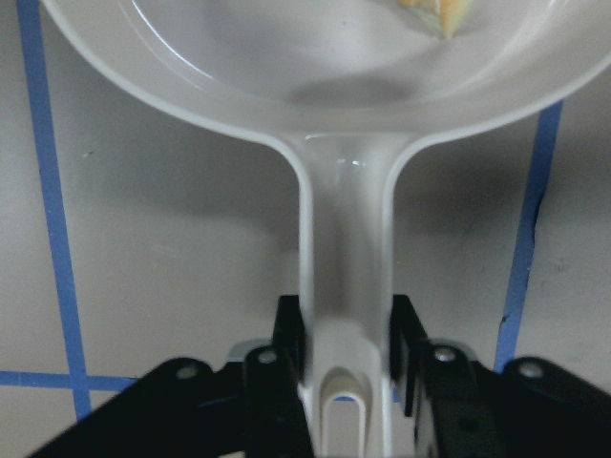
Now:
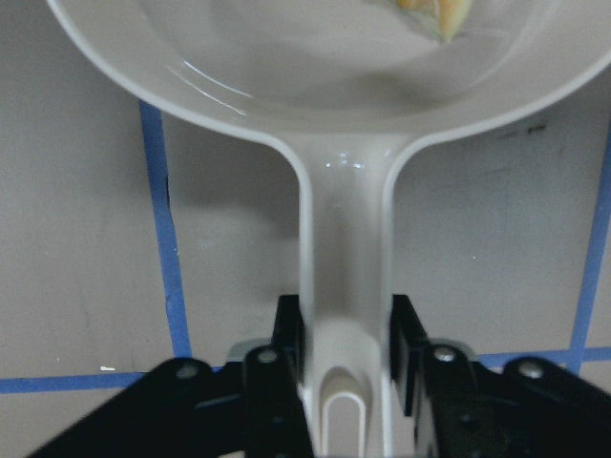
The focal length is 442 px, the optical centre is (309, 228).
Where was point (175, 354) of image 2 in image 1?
hidden
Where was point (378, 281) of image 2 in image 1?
moved
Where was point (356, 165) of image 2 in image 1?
moved
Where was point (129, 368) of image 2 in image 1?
hidden
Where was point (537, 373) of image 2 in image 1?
on the gripper
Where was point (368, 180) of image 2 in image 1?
moved
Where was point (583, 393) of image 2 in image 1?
on the gripper
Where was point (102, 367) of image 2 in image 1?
hidden
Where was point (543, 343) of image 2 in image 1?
out of view
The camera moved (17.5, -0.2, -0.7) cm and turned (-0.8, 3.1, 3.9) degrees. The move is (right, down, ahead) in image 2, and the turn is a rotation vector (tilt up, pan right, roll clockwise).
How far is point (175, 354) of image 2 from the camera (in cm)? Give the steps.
In image 1: hidden, so can't triangulate
Estimated depth ≈ 24.8 cm
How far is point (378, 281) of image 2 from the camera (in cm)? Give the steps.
In image 1: it moved, so can't triangulate
Estimated depth ≈ 14.5 cm
